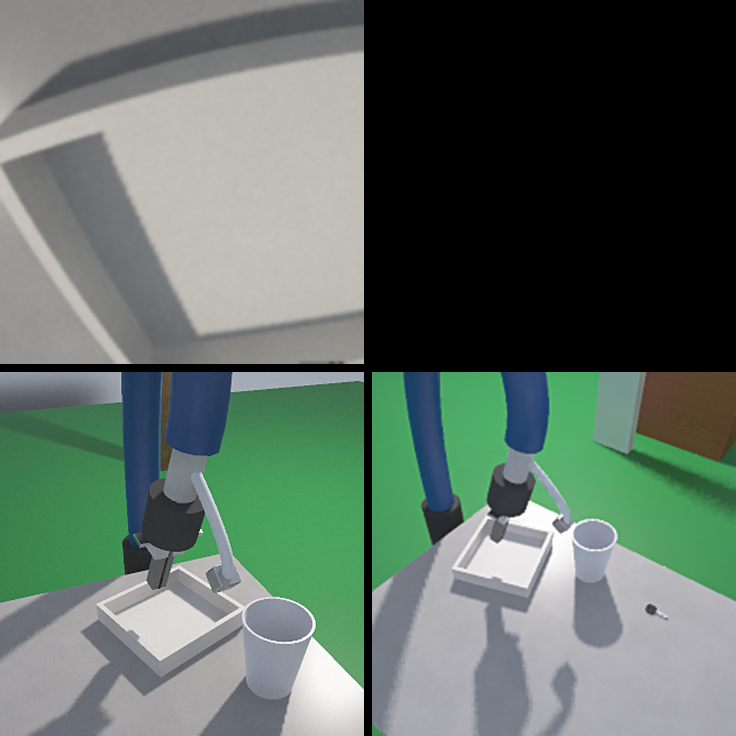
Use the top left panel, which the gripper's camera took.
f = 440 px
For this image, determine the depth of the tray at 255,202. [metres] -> 0.177m
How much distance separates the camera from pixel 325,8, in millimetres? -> 134mm
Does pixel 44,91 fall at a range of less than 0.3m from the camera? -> yep
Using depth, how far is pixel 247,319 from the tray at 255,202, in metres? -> 0.074m
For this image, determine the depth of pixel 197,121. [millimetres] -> 161mm
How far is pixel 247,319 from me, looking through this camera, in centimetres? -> 21.8cm
